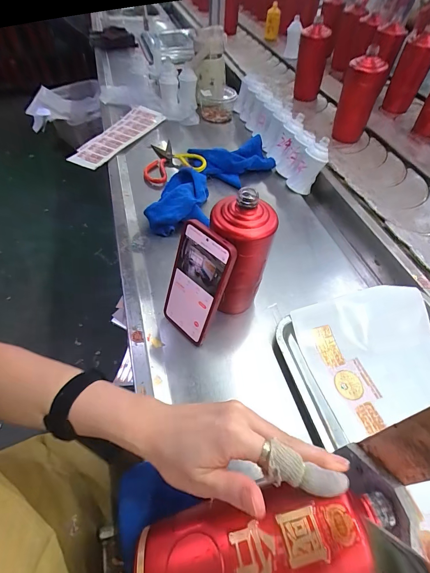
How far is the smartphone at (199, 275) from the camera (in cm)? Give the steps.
Edges: (214, 232), (178, 330)
Actual size across the view ≈ 13.9 cm
Size in the image = √((214 - 178)² + (330 - 232)²) = 104 px
Focal length ≈ 300 px
Distance = focal length × actual size / size in the image = 300 × 13.9 / 104 = 40.1 cm
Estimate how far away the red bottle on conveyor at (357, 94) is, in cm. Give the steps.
Edges: (374, 45), (347, 143)
Actual size across the view ≈ 25.7 cm
Size in the image = √((374 - 347)² + (143 - 45)²) = 102 px
Distance = focal length × actual size / size in the image = 300 × 25.7 / 102 = 75.6 cm
